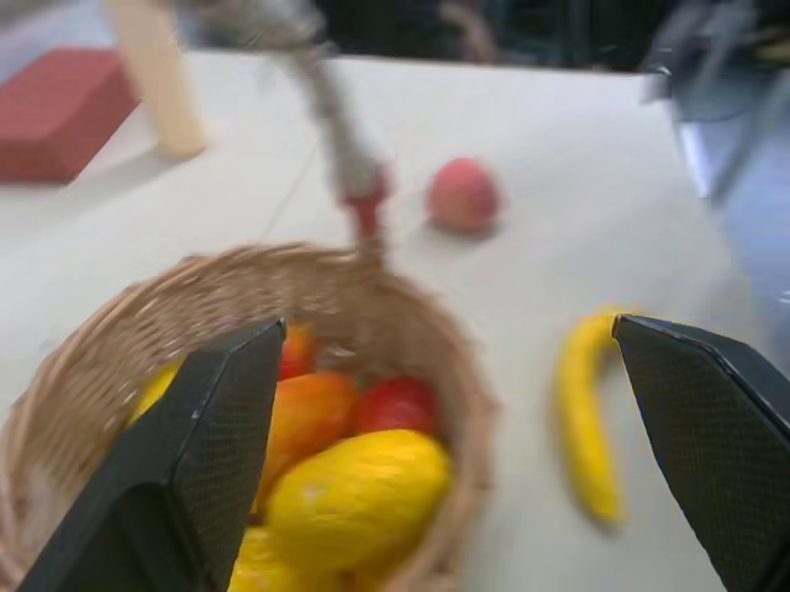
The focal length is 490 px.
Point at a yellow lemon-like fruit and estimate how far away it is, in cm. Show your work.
Pixel: (361, 498)
Edge pixels: (274, 538), (448, 459)
Apparent size = √((448 - 274)² + (538 - 459)²) = 191 px
Real size ≈ 7.5 cm
Distance from the camera = focal length · real size / apparent size = 490 · 7.5 / 191 = 19.2 cm
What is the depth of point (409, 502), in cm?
18.4
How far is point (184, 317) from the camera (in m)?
0.260
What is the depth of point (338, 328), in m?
0.294
